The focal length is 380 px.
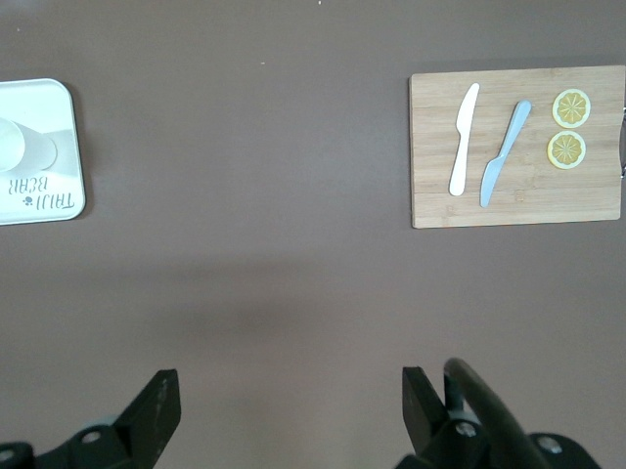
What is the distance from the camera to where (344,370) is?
0.631 m

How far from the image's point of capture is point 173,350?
2.066 ft

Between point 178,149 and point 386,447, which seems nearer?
point 178,149

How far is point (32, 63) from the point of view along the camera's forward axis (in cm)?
59.1

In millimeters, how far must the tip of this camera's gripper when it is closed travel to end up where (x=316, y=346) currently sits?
480

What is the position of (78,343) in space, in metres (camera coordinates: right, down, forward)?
(-0.397, 0.181, 0.630)

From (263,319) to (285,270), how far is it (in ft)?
0.298

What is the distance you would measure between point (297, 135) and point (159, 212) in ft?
0.836

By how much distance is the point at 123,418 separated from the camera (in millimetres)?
115

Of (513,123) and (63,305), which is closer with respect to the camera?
(513,123)

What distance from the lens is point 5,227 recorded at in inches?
24.19

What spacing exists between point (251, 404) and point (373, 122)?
506mm

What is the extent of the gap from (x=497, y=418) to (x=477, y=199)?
1.806 feet

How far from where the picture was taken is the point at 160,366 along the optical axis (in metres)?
0.632

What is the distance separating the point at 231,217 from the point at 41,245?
31.8 centimetres

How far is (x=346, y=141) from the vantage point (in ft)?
1.964

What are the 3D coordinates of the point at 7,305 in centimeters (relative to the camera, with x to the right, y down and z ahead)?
(-51.4, 11.6, 62.5)

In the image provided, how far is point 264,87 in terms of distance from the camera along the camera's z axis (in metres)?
0.593

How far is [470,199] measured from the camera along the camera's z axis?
1.948ft

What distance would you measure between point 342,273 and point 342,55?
34.4 cm

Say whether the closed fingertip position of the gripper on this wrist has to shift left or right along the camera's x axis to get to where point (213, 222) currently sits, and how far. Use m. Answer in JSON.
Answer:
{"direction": "left", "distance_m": 0.153}

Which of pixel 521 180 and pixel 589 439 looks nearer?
pixel 521 180

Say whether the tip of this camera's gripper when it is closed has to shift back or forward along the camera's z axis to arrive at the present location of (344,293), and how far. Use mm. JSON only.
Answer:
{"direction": "forward", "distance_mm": 456}

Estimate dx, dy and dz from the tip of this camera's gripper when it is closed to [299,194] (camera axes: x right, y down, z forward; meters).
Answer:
(-0.014, -0.126, 0.443)

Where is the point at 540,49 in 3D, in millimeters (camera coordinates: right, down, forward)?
(350, -291, 582)
